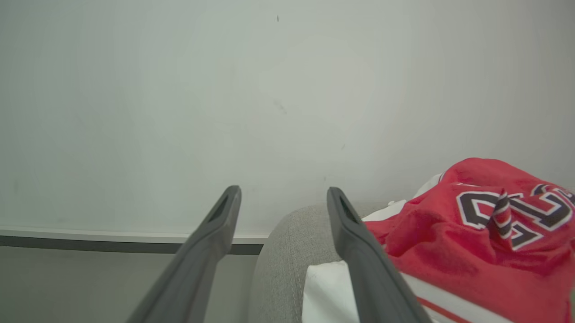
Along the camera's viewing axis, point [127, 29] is 0.378 m out.
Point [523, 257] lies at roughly 0.135 m from the camera.
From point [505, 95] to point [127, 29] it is 0.828 m.
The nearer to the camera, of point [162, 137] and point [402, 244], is point [402, 244].
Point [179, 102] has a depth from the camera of 0.444 m.
